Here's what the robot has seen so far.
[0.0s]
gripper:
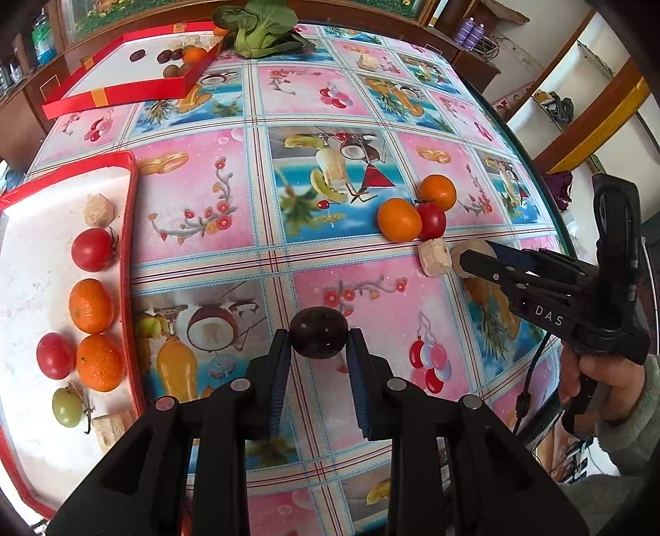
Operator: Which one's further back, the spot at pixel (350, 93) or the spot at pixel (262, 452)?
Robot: spot at pixel (350, 93)
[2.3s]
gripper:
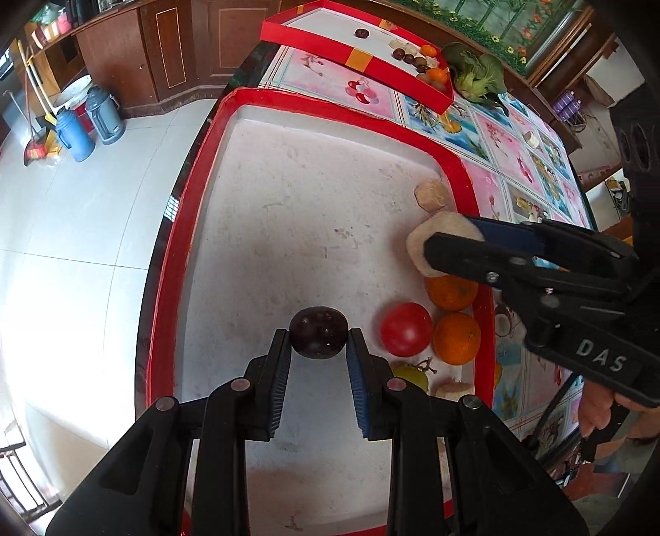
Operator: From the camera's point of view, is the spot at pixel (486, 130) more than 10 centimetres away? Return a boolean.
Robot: True
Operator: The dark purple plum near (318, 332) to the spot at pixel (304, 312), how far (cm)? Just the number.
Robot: 1.2
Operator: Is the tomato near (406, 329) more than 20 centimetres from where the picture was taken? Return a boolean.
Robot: False
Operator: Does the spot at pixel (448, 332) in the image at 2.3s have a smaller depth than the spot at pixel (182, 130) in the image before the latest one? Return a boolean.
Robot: True
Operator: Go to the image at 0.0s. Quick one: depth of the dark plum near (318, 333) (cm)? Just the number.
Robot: 10.9
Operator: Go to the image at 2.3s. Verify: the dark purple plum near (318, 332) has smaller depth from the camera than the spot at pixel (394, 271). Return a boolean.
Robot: True
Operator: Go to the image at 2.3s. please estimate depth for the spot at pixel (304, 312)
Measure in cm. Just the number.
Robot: 11.7
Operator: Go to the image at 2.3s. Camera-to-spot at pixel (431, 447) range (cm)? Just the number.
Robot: 4.9
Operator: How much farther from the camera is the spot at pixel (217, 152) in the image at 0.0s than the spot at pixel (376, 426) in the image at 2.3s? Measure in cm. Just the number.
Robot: 12.8
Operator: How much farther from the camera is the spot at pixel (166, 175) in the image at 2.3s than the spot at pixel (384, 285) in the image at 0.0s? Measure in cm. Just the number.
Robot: 75.3
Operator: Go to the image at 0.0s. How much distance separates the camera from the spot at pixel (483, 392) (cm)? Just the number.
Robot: 16.6
